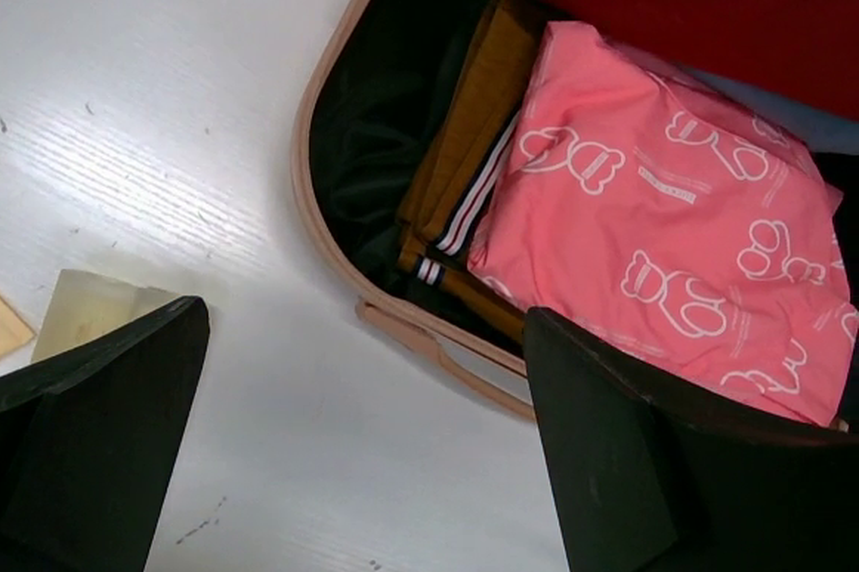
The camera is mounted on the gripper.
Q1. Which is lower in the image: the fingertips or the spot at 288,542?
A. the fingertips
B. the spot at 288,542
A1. B.

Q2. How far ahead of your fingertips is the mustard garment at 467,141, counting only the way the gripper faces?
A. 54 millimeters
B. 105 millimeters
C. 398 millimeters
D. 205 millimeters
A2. D.

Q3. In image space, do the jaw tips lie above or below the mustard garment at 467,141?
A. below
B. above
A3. A.

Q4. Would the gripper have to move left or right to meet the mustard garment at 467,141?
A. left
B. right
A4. B.

